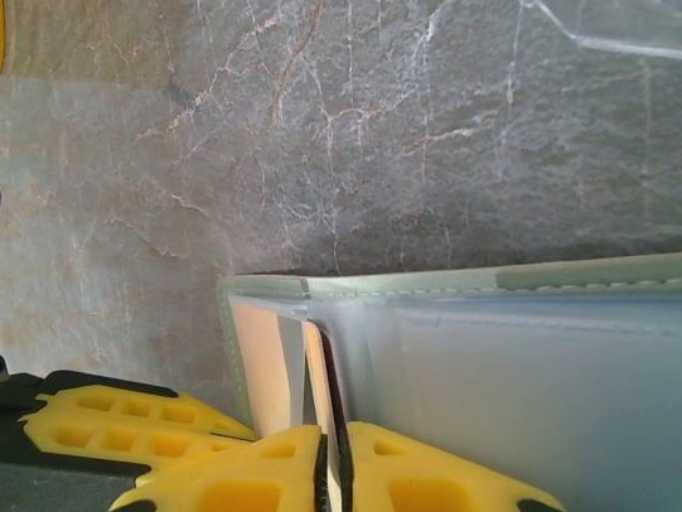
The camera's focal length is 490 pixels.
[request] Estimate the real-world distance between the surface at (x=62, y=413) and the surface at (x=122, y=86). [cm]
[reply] 12.0 centimetres.
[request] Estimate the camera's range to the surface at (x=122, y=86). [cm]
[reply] 18.4 centimetres.
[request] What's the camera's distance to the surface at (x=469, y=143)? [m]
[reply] 0.087 metres.
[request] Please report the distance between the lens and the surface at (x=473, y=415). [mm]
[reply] 80 millimetres.
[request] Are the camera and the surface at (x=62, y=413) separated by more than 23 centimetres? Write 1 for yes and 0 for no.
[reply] 0
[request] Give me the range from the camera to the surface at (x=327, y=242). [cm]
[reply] 11.7 centimetres.
